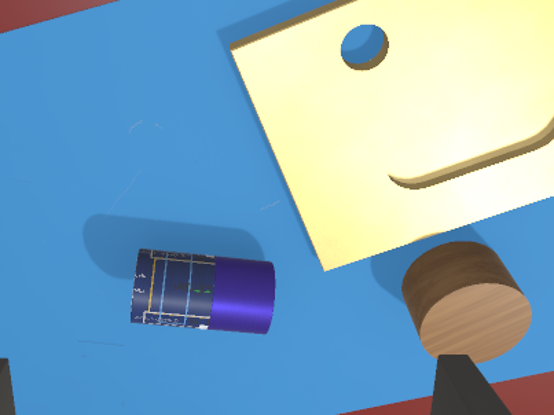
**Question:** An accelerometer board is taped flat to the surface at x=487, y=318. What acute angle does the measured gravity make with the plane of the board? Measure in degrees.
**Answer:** 90°.

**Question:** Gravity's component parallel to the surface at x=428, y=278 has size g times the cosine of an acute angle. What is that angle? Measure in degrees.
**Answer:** 0°.

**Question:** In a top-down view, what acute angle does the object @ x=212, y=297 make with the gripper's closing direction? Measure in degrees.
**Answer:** 9°.

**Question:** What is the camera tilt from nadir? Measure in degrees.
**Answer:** 34°.

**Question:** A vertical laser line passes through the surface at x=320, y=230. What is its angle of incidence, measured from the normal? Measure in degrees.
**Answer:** 0°.

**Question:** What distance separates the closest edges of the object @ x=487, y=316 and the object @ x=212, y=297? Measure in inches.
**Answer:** 2.6 inches.

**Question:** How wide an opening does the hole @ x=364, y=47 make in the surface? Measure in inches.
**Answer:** 0.7 inches.

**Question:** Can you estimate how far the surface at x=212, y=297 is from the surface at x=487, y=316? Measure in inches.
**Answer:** 4.9 inches.

